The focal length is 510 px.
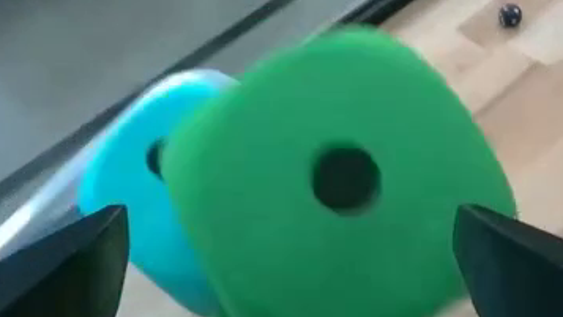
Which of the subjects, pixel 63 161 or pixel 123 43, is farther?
pixel 123 43

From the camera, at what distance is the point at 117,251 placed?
3.85 inches

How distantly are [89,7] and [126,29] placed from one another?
32.2cm

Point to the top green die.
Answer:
(331, 216)

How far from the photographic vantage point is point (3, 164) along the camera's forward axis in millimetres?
1744

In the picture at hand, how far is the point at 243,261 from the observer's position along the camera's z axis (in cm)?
15.1

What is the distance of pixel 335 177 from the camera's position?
0.15m

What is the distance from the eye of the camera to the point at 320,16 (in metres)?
1.83

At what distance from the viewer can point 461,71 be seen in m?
0.42

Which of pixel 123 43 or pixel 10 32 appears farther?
pixel 10 32

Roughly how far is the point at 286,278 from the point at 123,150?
0.10 metres

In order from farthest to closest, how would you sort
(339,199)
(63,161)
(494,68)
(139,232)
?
(63,161), (494,68), (139,232), (339,199)

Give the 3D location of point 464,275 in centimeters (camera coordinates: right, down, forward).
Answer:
(3.7, 2.3, 10.7)

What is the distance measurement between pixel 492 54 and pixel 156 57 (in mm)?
1648

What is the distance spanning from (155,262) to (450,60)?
0.33 metres

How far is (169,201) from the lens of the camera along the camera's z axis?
0.666 ft

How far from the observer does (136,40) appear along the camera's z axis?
6.598ft

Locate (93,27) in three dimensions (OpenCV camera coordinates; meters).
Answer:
(-0.812, -0.565, 2.133)
